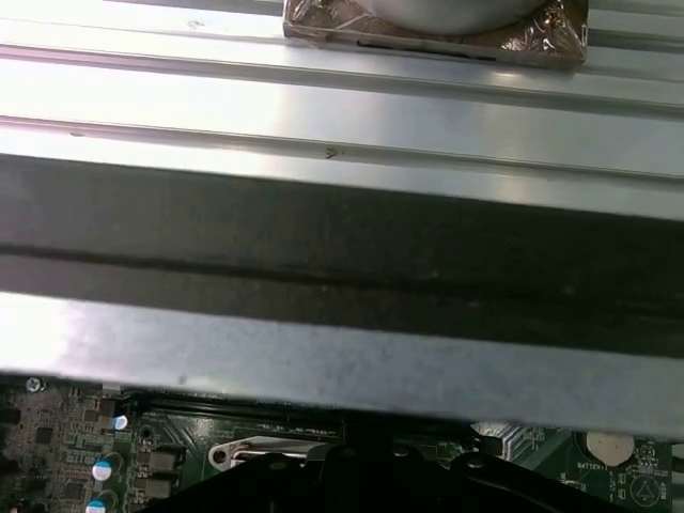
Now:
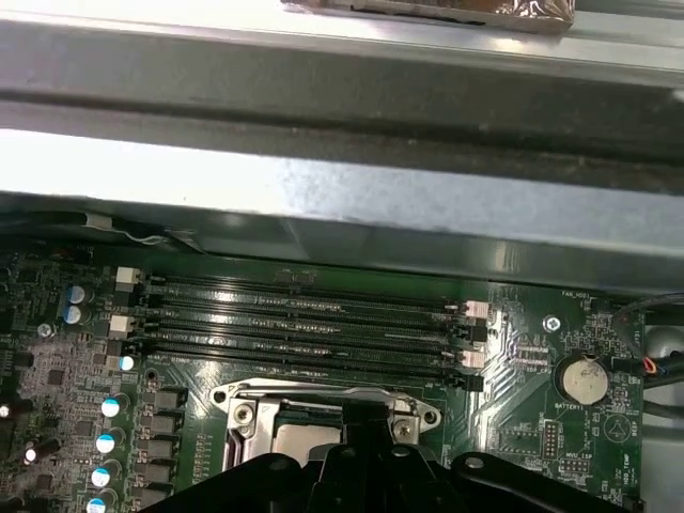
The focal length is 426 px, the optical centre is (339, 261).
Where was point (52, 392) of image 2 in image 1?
[40, 452]
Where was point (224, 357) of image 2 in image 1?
[225, 414]
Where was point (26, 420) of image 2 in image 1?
[10, 483]
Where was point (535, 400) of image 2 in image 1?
[556, 459]
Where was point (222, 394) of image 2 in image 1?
[222, 454]
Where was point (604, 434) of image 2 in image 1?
[631, 497]
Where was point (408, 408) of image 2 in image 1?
hidden
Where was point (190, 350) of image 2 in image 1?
[189, 407]
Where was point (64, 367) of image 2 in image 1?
[53, 424]
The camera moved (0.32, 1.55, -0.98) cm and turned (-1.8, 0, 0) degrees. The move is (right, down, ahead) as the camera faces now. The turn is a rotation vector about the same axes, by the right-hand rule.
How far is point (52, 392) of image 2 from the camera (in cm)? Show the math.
Same point in image 1: (40, 452)
Lens distortion: small
Without the rotation = (40, 452) rotated by (1.8, 0, 0) degrees = (44, 436)
Disparity in y = 436 - 392 = 44 px
Pixels from centre = 436 - 261 = 175 px
Depth = (focal length * move down - pixels from centre * move ahead) / disparity = (426 * 1.55 - 175 * (-0.98)) / 44 = (660.3 - (-171.5)) / 44 = 831.8 / 44 = 18.9 cm
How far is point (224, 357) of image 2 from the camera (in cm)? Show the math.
Same point in image 1: (225, 414)
Lens distortion: small
Without the rotation = (225, 414) rotated by (1.8, 0, 0) degrees = (226, 399)
Disparity in y = 399 - 357 = 42 px
Pixels from centre = 399 - 261 = 138 px
Depth = (focal length * move down - pixels from centre * move ahead) / disparity = (426 * 1.55 - 138 * (-0.98)) / 42 = (660.3 - (-135.24)) / 42 = 795.54 / 42 = 18.9 cm
